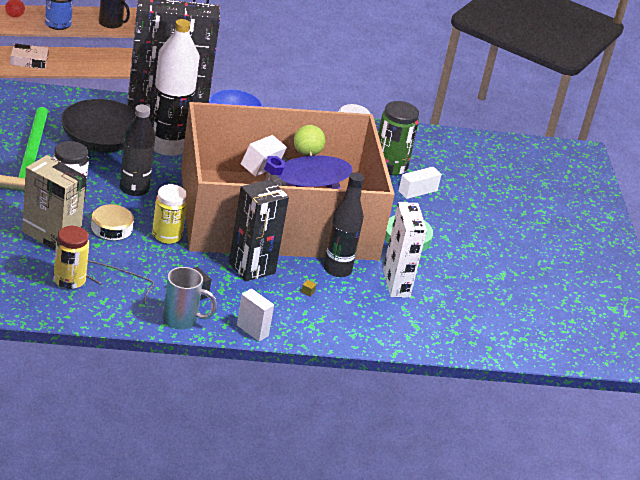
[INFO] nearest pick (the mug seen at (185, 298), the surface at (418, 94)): the mug seen at (185, 298)
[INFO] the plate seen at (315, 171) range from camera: 342cm
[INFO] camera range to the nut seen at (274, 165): 337cm
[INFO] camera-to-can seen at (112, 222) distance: 329cm
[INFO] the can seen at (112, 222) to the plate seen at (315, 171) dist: 44cm
